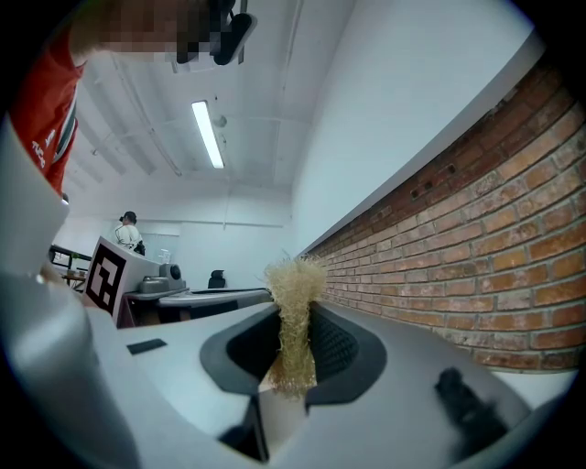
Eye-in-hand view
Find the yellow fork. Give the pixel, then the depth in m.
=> I can't spot any yellow fork.
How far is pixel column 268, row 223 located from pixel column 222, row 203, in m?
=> 1.15 m
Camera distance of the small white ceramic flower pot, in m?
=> I can't find the small white ceramic flower pot in this picture.
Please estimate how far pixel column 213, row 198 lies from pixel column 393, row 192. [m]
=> 3.35 m
